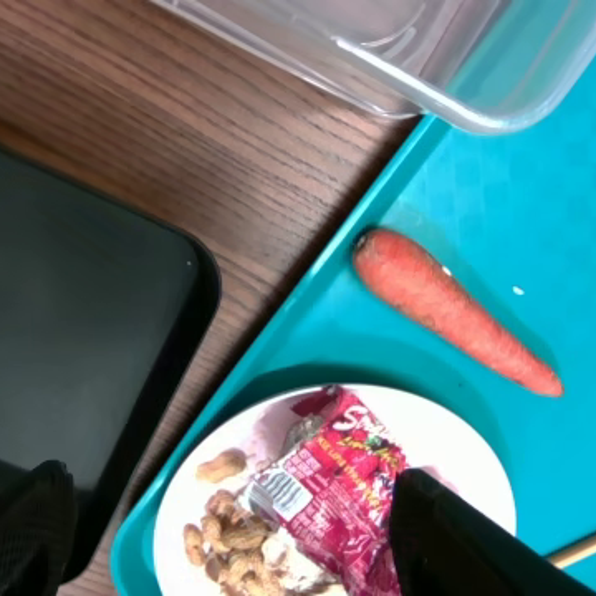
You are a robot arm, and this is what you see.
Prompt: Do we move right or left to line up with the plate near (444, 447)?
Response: right

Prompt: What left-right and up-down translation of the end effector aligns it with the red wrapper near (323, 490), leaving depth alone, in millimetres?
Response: right: 43 mm, then down: 126 mm

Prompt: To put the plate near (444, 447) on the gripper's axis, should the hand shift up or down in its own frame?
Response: down

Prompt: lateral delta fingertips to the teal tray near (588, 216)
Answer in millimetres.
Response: right: 167 mm

